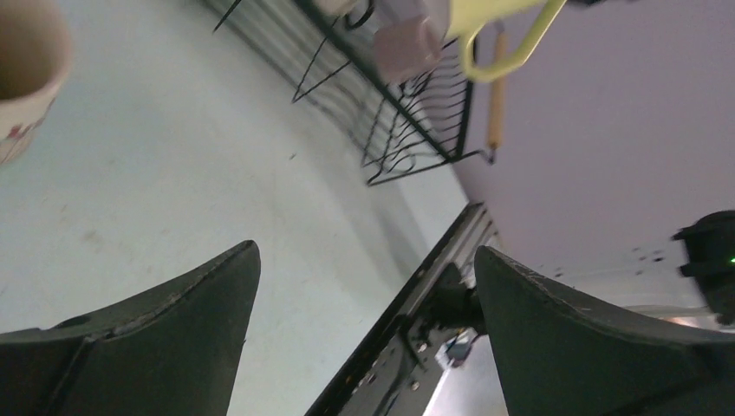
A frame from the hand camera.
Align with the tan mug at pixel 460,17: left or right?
Right, no doubt.
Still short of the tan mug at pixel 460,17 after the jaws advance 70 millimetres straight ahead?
yes
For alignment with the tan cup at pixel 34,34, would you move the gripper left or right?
Left, judging by the image.
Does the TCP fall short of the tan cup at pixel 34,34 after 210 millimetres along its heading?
no
